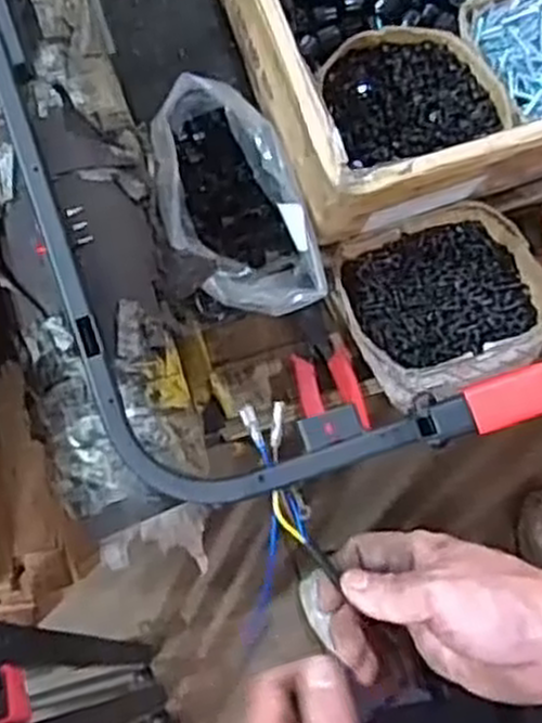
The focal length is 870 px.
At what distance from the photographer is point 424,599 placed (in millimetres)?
538

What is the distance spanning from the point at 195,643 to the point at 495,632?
98.5 cm

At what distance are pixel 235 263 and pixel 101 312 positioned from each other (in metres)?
0.200

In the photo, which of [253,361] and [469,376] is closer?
[469,376]

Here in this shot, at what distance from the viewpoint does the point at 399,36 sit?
736mm

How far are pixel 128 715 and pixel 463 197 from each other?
90.3 cm

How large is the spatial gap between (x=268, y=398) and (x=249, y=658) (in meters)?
0.764

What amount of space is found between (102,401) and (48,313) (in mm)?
84

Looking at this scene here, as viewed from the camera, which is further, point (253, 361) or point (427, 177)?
point (253, 361)

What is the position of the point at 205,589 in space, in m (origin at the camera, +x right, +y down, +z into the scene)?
(-0.107, 0.348, 1.436)

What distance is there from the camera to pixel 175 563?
1.416 meters

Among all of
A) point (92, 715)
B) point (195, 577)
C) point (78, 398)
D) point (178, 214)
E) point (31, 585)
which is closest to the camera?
point (78, 398)

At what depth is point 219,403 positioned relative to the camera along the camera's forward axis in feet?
2.633

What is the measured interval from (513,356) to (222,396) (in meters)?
0.255

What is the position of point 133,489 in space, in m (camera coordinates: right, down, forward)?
(-0.090, 0.080, 0.580)

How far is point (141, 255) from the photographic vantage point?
64.2 centimetres

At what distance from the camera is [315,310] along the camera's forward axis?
0.817m

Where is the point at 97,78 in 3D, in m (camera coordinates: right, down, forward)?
(-0.132, -0.214, 0.627)

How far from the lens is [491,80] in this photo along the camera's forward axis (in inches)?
28.94

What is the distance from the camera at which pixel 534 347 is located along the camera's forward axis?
2.401 ft

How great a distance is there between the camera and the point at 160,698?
1.363 m

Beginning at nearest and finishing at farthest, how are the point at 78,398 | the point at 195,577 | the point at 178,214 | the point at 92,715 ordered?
the point at 78,398
the point at 178,214
the point at 92,715
the point at 195,577

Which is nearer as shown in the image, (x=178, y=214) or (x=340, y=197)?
(x=340, y=197)
